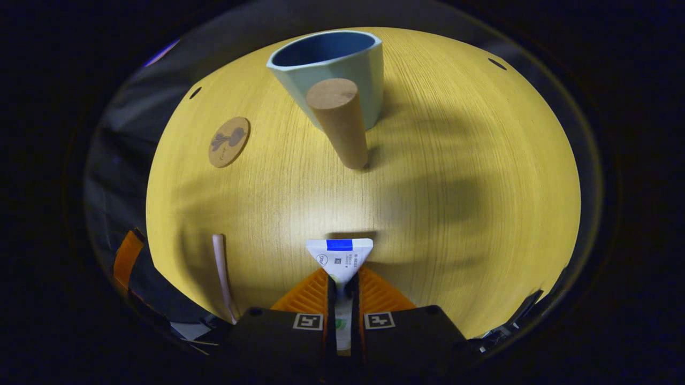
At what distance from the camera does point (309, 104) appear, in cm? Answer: Roughly 6.4 cm
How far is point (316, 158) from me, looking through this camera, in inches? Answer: Roughly 6.7 in
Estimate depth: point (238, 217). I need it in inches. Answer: Roughly 7.2 in
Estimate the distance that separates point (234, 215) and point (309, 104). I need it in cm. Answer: Roughly 18.4 cm
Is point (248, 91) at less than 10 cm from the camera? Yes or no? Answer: No
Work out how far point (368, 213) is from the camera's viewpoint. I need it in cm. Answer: Roughly 15.4 cm
